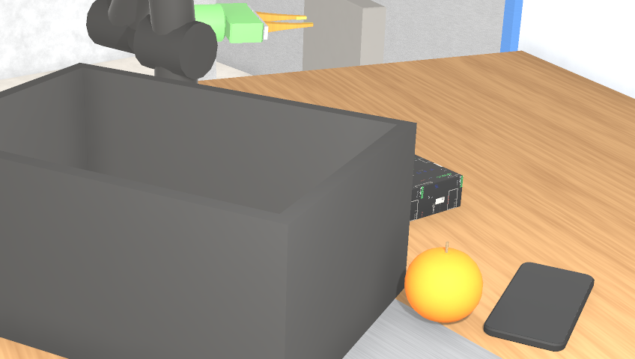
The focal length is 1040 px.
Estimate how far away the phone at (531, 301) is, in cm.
102.7
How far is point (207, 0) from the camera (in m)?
3.027
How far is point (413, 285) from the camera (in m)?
0.933
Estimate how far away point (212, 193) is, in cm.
106.4
